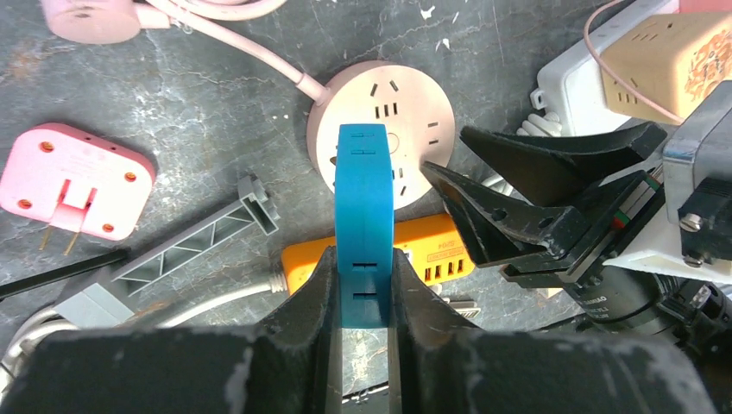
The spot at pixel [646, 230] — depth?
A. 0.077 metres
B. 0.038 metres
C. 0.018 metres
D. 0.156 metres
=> D
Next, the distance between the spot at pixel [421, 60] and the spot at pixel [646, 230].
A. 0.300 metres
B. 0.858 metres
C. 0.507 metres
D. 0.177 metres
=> D
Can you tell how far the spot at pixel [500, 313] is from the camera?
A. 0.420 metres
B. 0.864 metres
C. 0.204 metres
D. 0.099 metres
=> A
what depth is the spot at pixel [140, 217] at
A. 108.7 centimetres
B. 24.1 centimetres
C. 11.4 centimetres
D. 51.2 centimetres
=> B
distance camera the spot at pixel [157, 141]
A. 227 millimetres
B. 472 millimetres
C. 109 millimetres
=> A
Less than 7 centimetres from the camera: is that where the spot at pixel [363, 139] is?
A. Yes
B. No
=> B
